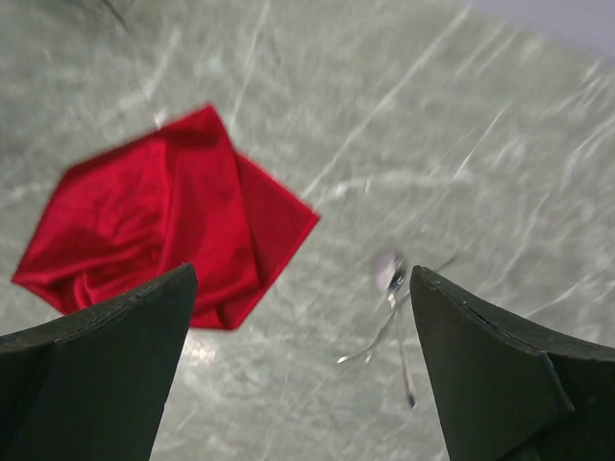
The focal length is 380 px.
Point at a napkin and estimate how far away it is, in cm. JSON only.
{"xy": [171, 197], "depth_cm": 43.0}
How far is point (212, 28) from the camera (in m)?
0.468
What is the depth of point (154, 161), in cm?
43.5
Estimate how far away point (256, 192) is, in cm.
43.1
